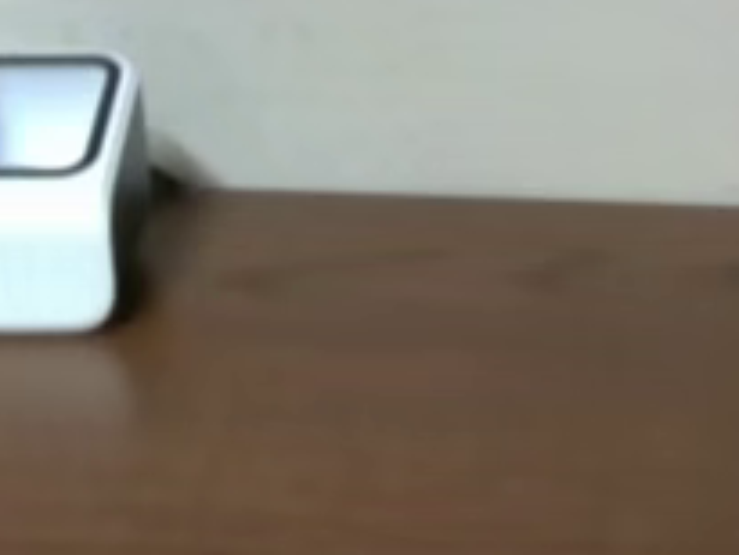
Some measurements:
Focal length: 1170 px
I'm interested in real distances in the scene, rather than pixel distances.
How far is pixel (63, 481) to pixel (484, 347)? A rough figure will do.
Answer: Just about 17 cm.
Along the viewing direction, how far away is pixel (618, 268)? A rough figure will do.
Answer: It's about 53 cm away.
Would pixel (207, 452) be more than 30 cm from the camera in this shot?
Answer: yes
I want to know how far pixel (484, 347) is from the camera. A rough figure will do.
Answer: That's 47 cm.
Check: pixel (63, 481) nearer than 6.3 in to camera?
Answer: no
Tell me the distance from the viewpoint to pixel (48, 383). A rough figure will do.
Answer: 46 cm or so.
